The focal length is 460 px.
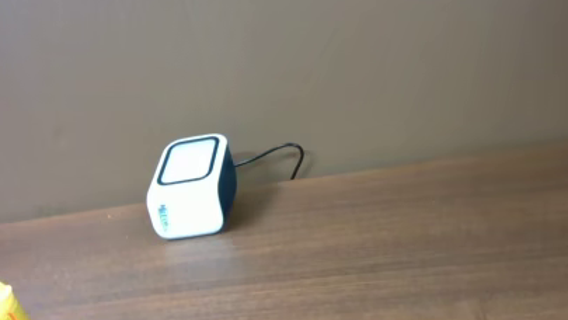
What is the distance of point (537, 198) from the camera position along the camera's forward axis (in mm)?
451

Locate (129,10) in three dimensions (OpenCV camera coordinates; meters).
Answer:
(-0.193, -0.189, 0.614)

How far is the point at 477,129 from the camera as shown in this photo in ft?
1.92

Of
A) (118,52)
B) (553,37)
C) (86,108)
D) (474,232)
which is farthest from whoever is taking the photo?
(86,108)

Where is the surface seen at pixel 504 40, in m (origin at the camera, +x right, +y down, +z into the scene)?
(0.272, -0.149, 0.539)

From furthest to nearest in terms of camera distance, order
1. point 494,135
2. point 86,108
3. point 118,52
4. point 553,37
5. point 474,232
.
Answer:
point 86,108 > point 118,52 > point 494,135 > point 553,37 > point 474,232

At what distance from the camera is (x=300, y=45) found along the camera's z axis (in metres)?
0.59

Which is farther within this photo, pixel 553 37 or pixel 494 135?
pixel 494 135

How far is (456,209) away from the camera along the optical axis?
473mm

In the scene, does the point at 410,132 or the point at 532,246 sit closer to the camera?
the point at 532,246

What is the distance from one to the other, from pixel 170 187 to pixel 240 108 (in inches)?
5.97

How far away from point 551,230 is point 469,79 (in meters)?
0.24

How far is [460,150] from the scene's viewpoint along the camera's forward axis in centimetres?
60.2

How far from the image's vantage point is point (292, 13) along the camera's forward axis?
1.894 ft

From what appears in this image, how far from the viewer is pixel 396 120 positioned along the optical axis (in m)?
0.60

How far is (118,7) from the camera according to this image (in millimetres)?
616

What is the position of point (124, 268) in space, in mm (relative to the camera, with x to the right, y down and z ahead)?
(-177, 123, 531)

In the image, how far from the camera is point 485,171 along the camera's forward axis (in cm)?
53.4

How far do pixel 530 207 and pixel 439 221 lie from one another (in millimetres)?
95

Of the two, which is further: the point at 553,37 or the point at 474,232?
the point at 553,37

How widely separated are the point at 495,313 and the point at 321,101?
36.5cm

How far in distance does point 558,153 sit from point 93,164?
2.136 ft

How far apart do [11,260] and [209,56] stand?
1.200ft
